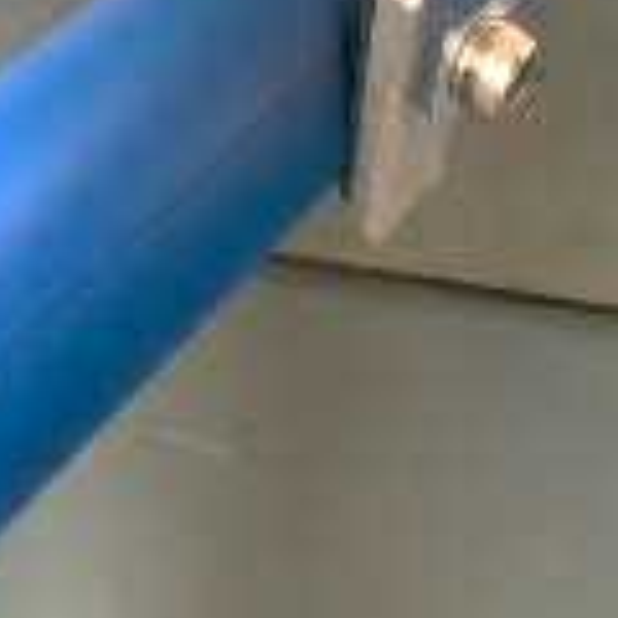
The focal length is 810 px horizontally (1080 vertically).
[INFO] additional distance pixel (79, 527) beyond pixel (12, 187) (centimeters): 19
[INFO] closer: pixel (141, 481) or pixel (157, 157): pixel (157, 157)
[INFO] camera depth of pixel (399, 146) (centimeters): 13
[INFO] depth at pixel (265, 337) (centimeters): 33
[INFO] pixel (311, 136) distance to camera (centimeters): 13
